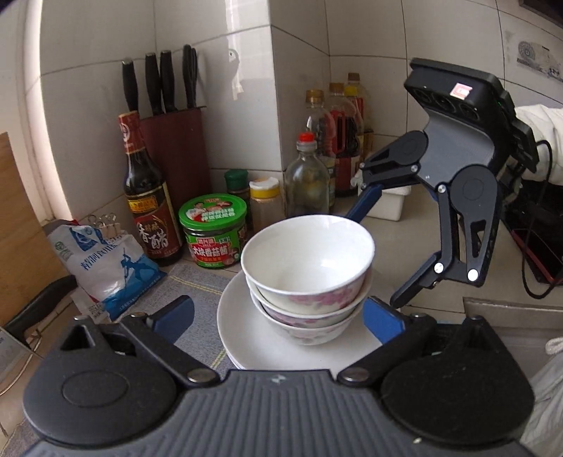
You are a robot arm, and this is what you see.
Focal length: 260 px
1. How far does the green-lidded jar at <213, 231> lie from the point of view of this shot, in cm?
I'd estimate 34.8 centimeters.
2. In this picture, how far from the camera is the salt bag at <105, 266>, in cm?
I'd say 29.7 centimeters.
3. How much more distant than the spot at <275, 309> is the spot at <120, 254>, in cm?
13.7 centimeters more distance.
